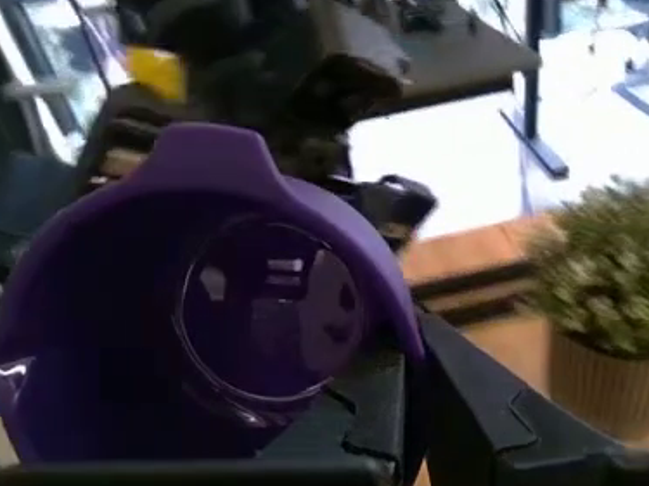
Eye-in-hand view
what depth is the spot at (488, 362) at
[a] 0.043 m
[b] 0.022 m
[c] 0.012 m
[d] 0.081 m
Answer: [d]
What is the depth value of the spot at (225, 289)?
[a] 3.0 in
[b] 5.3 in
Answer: [b]
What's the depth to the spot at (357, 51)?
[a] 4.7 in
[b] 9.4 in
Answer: [b]
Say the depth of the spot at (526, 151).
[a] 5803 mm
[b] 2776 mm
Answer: [b]
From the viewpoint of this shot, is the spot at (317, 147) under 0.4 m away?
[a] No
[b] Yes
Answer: [b]
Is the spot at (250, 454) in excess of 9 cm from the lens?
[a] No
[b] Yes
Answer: [b]
